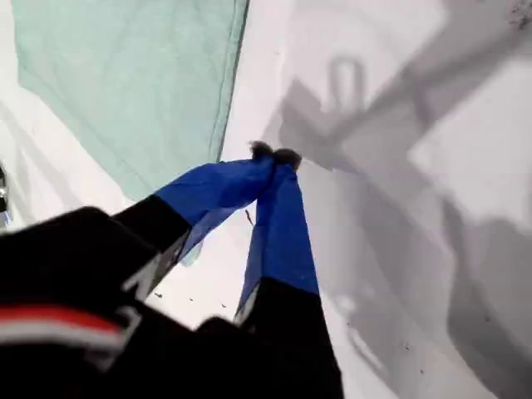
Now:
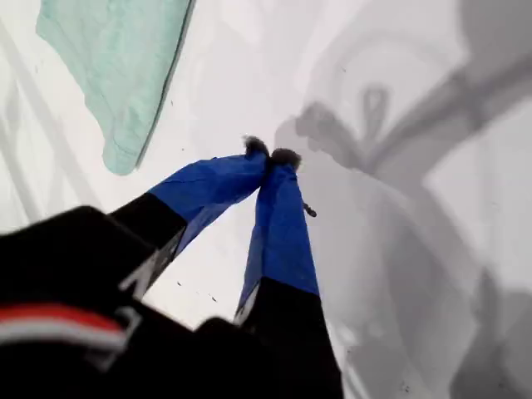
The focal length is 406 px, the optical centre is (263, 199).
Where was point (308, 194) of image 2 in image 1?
hidden
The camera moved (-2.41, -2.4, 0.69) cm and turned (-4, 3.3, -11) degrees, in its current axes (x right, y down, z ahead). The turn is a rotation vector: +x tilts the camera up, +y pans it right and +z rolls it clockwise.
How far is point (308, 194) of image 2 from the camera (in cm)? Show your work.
In image 1: hidden, so can't triangulate
Depth ~ 21.8 cm
